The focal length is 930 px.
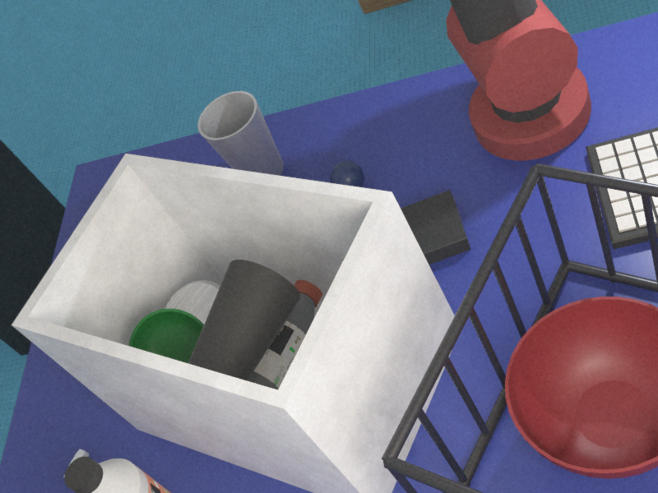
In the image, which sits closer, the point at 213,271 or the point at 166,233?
the point at 166,233

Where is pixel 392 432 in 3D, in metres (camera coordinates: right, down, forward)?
(0.057, 0.165, 0.824)

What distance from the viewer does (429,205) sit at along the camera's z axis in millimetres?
994

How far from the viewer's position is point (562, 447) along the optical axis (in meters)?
0.791

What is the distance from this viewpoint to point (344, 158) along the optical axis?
111.4cm

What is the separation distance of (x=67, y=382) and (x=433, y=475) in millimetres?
552

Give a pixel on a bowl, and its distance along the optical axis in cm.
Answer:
(590, 387), 82.6 cm

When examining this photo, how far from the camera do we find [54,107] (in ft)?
9.982

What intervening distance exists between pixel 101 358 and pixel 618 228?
0.497 metres

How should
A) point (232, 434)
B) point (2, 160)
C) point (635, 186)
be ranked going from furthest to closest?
point (2, 160), point (232, 434), point (635, 186)

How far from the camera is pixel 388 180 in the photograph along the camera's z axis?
1.067m

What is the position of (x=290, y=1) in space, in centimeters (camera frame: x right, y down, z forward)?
(-11.9, -76.7, 290.2)

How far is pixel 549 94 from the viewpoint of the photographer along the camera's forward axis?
948mm

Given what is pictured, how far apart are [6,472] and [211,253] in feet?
1.095

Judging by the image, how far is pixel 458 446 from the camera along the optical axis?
844 millimetres

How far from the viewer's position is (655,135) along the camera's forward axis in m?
0.944

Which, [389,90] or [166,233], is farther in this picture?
[389,90]

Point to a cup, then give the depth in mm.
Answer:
(245, 142), 1067 mm

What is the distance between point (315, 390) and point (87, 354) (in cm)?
21.8
